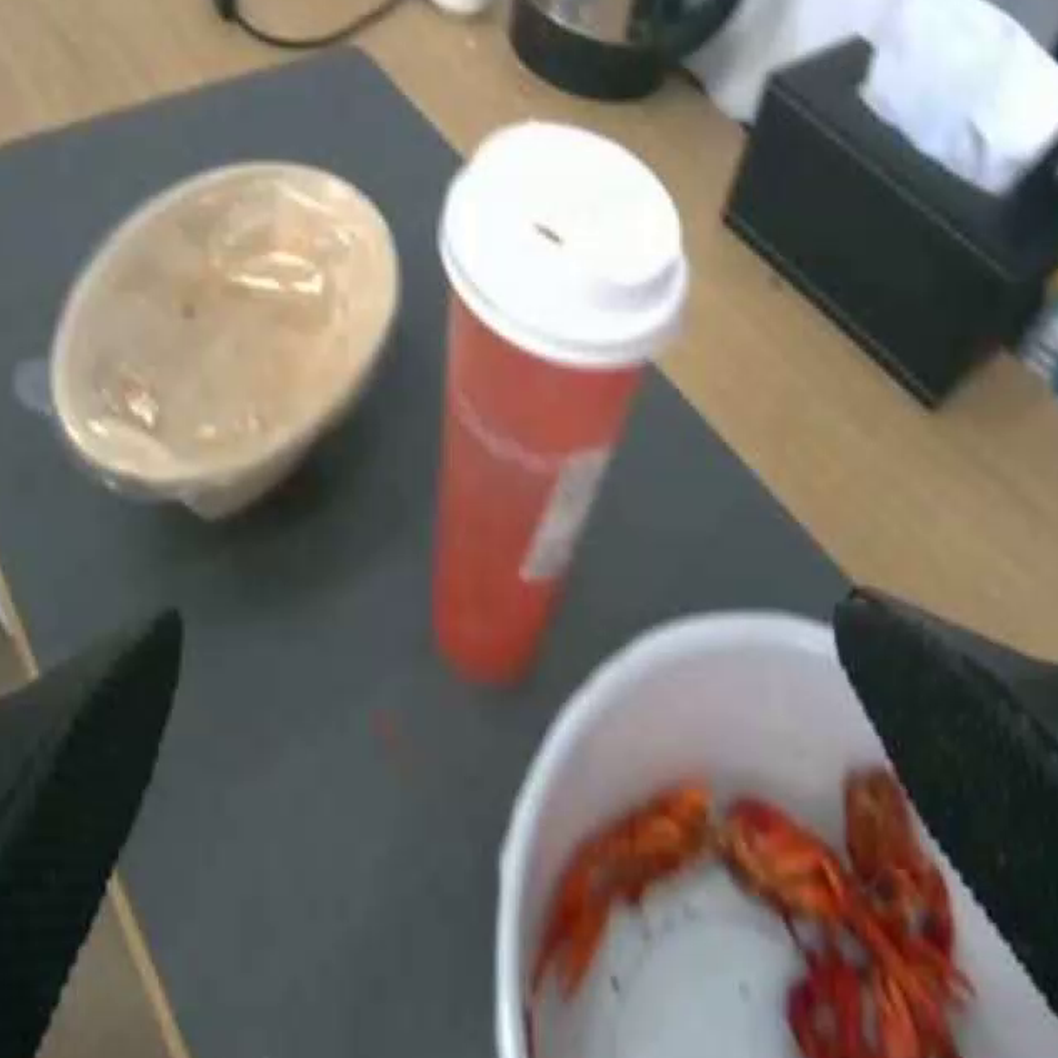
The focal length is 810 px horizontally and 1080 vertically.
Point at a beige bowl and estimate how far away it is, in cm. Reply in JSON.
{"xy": [231, 316], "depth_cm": 47.6}
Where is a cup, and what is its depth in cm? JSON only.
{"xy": [558, 229], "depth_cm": 27.1}
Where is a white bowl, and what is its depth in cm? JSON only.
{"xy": [741, 705], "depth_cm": 34.2}
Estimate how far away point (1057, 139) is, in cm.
51.3
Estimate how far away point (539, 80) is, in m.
0.724
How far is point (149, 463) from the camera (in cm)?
36.4
